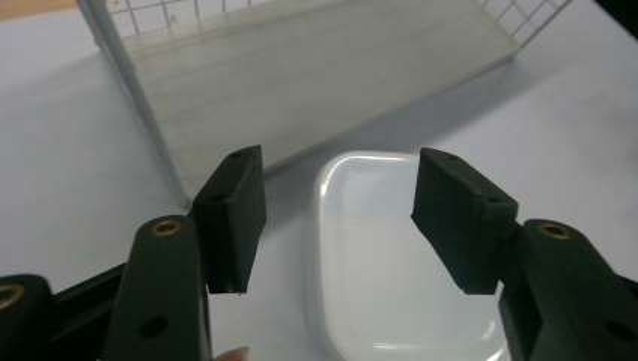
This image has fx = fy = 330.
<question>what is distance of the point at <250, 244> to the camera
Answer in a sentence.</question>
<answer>It's roughly 91 millimetres from the lens.</answer>
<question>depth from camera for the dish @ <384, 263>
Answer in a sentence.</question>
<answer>The camera is 180 millimetres from the dish @ <384, 263>.</answer>
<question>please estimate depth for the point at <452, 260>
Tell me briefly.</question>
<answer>91 millimetres, roughly.</answer>
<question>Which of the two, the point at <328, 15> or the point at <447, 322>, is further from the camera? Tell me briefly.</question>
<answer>Farther: the point at <328, 15></answer>
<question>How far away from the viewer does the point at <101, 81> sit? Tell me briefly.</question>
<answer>About 253 millimetres from the camera.</answer>
